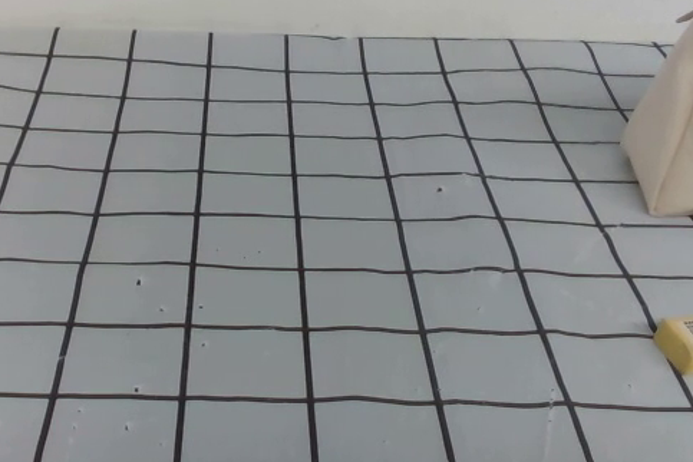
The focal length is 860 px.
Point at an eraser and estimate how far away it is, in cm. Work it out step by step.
Pixel: (683, 337)
Edges: (682, 317), (682, 372)
Size in pixels = 372 - 317 = 55 px
True size ≈ 2.8 cm
Distance = focal length · true size / size in pixels = 860 · 2.8 / 55 = 43.8 cm
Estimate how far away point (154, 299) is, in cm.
44.9
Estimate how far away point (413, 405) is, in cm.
39.2
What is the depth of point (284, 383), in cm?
40.2
